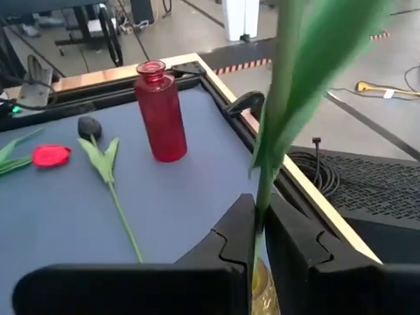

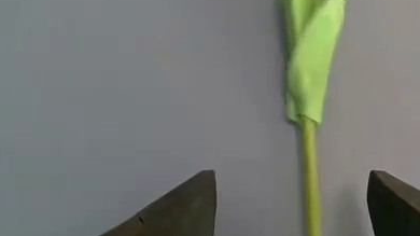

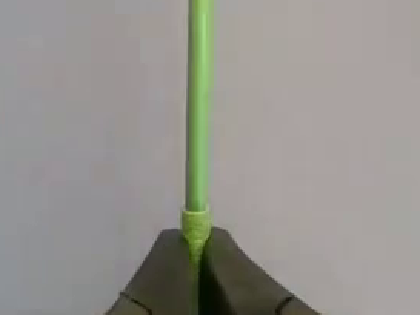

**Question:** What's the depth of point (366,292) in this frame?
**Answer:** ~0.20 metres

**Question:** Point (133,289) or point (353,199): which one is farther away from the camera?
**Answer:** point (353,199)

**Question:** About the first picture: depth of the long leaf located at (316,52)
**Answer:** ~0.08 metres

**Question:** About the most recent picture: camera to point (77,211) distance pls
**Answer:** ~0.20 metres

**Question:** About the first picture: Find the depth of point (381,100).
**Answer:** ~2.05 metres

